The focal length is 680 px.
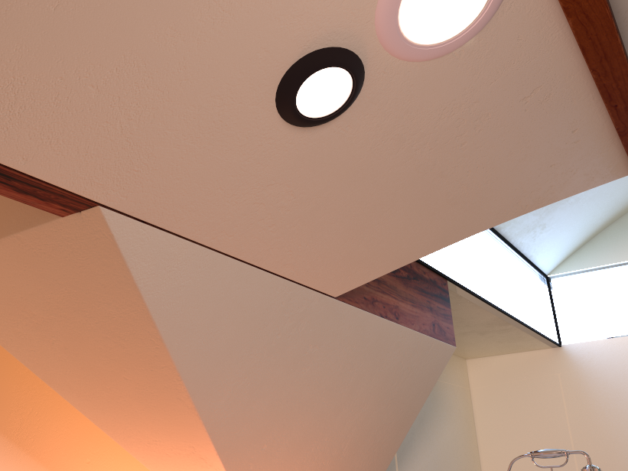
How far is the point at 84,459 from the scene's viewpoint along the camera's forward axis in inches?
116

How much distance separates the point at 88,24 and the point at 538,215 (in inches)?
161

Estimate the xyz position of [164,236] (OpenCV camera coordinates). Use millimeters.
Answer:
(-389, 3, 1757)

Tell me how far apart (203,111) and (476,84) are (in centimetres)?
81

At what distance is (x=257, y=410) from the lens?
7.79 feet

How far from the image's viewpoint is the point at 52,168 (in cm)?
145

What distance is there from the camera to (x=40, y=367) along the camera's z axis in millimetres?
2176

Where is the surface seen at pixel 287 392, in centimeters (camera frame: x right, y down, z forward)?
(-10, 58, 247)

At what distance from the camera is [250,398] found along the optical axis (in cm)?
232

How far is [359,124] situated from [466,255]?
7.99ft

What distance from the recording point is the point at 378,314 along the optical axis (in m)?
2.72

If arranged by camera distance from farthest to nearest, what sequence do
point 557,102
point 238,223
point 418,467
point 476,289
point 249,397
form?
point 418,467 > point 476,289 > point 249,397 > point 557,102 > point 238,223

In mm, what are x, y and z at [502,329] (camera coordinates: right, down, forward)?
(1327, 667, 4770)

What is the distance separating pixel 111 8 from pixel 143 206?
0.52 m

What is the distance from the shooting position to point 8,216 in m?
1.77

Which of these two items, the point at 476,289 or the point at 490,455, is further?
the point at 490,455

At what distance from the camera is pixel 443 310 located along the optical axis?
338 centimetres

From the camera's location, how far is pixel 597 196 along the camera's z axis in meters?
5.06

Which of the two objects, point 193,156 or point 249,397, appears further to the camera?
point 249,397

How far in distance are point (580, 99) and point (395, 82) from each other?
0.78 m

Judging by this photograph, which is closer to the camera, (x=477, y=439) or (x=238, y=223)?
(x=238, y=223)

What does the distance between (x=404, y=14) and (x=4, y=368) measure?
84.0 inches

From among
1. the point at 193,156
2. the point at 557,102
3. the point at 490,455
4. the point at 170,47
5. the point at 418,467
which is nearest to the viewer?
the point at 170,47
